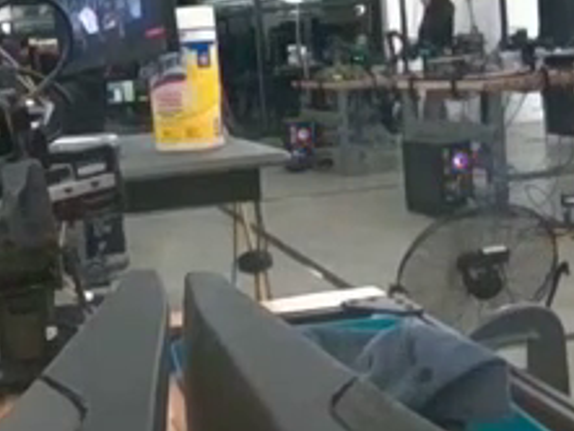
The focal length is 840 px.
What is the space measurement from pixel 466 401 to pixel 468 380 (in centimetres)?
1.5

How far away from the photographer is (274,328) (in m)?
0.089

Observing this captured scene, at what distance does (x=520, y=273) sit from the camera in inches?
118.21

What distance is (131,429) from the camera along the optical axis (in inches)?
2.59

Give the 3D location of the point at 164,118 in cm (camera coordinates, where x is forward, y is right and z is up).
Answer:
(122.4, -17.9, 14.2)

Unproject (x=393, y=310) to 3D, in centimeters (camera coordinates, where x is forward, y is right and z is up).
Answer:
(87.9, 9.8, -9.2)

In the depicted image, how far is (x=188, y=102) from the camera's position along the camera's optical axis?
1.202m

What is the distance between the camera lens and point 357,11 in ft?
17.455

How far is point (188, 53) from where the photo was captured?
1.181 meters

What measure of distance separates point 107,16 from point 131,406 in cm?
124.3

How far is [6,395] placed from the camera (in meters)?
0.729

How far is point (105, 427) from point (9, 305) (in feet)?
2.323

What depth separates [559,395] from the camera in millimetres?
699

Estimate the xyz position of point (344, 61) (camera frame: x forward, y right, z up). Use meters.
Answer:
(5.348, 0.328, 0.952)

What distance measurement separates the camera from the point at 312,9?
5.290 m
